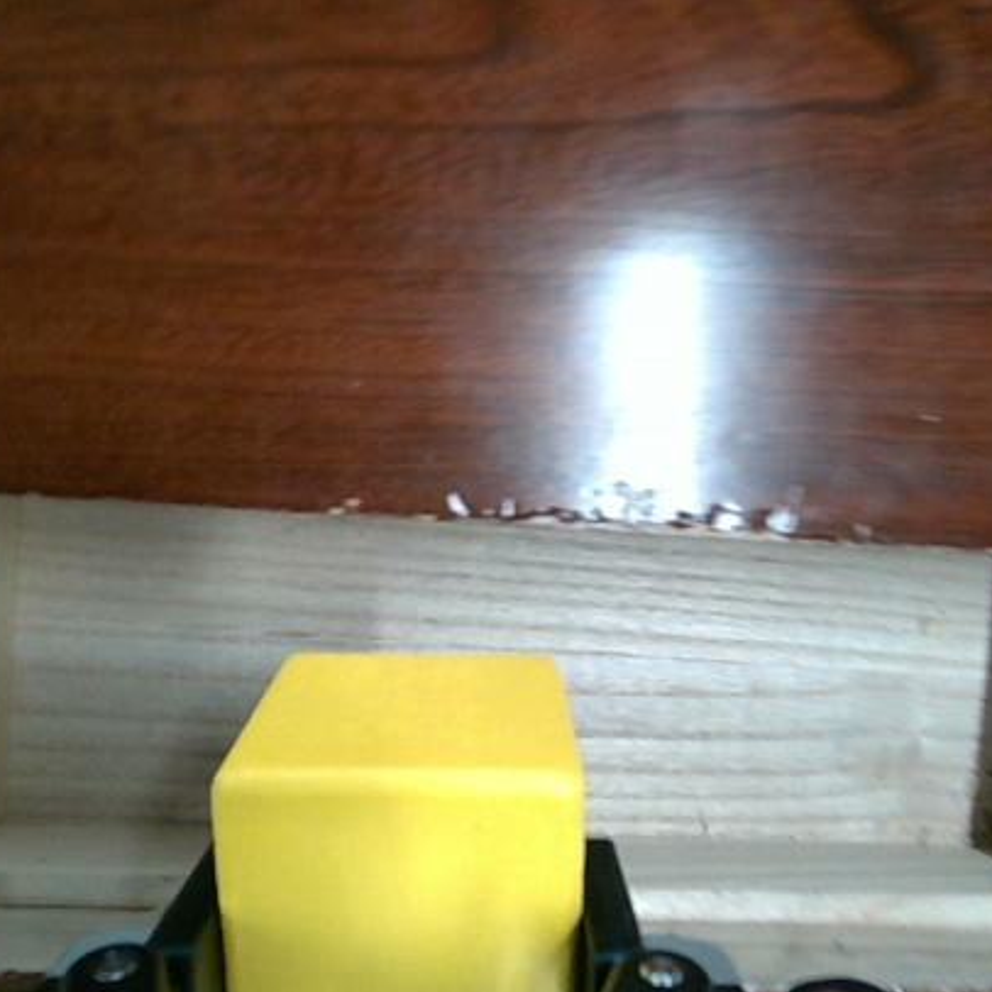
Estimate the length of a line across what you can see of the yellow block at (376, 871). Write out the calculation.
True size ≈ 4.9 cm
Edges: (216, 871), (585, 871)
Size in pixels = 585 - 216 = 369 px
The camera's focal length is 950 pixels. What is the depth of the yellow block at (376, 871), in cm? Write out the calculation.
Depth = focal length * true size / size in pixels = 950 * 4.9 / 369 = 12.6 cm
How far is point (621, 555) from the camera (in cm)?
27.8
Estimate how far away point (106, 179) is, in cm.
17.8
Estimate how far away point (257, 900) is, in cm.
12.4
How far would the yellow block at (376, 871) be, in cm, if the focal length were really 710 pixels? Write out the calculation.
Depth = focal length * true size / size in pixels = 710 * 4.9 / 369 = 9.4 cm
